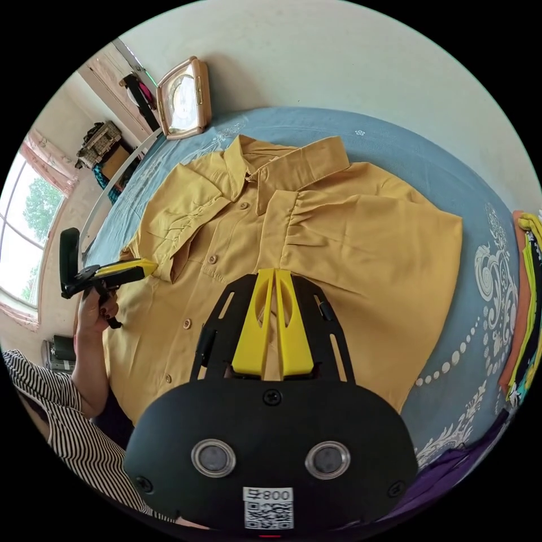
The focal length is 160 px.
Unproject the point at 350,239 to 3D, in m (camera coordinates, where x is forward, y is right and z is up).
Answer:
(0.223, 0.118, 0.058)

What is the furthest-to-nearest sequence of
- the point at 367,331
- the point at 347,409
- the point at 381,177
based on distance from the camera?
1. the point at 381,177
2. the point at 367,331
3. the point at 347,409

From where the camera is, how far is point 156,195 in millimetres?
419

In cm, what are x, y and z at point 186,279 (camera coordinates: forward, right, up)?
(30.1, -18.1, -0.5)

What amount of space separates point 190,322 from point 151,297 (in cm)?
15.5

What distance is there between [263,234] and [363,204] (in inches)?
7.11

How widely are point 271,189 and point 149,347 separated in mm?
438

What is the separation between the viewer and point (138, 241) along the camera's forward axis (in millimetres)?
368

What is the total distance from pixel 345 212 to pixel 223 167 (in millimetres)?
349

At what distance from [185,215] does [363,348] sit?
0.46 meters

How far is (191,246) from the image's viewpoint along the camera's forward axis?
0.32 m

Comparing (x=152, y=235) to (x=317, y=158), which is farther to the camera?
(x=152, y=235)

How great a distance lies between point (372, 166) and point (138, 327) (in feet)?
2.17

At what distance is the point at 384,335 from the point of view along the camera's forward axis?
17.8 cm

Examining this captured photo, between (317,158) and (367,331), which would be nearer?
(367,331)

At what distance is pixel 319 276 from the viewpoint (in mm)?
221

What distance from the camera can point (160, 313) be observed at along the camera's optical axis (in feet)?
0.98

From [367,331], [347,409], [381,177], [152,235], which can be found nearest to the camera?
[347,409]

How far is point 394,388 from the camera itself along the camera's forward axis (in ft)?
0.48

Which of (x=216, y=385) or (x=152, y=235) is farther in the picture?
(x=152, y=235)

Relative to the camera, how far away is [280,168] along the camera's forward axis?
248mm

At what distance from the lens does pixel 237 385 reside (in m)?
0.05

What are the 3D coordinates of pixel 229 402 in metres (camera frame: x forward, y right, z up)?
(0.043, -0.015, -0.042)
